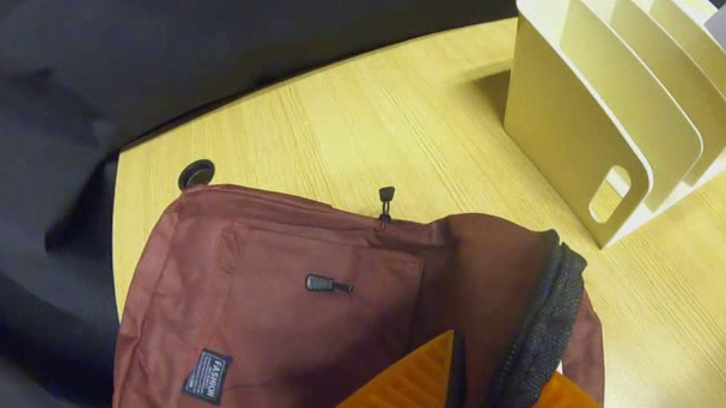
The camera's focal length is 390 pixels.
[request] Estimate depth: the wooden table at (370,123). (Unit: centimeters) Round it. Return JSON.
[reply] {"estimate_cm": 48}
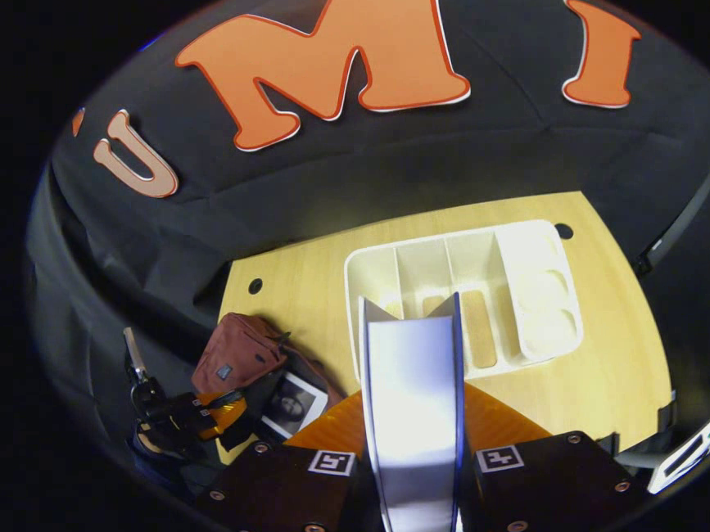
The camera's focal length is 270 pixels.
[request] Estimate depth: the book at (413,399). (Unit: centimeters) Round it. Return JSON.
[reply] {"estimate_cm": 9}
